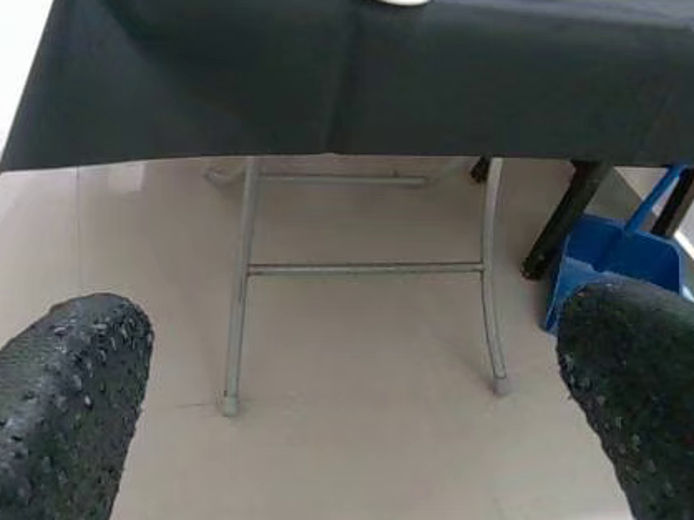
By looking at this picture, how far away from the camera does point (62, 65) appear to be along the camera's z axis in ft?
1.316

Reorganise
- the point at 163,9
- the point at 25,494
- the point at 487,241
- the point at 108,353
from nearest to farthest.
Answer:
the point at 25,494 < the point at 108,353 < the point at 163,9 < the point at 487,241

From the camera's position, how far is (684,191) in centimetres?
128.8

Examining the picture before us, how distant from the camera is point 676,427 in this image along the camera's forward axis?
77mm

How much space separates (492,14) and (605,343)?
14.91 inches

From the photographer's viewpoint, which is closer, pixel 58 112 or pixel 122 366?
pixel 122 366

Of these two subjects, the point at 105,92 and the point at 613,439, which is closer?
the point at 613,439

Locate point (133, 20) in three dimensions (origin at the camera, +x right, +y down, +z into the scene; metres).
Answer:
(-0.128, -0.144, 0.395)

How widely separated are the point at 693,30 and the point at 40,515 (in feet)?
1.727

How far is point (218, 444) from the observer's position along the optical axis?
3.062ft

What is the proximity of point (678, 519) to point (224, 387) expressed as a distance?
0.941 m

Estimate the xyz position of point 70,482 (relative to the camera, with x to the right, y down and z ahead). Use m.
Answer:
(-0.029, 0.023, 0.068)

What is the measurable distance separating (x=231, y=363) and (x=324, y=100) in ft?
2.038

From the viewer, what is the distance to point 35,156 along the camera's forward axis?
42.6cm

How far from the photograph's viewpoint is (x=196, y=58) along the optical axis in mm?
412

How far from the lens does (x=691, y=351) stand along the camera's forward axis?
0.261 ft

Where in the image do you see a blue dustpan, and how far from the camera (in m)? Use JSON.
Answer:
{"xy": [613, 258], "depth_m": 1.366}

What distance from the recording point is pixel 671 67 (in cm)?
48.5
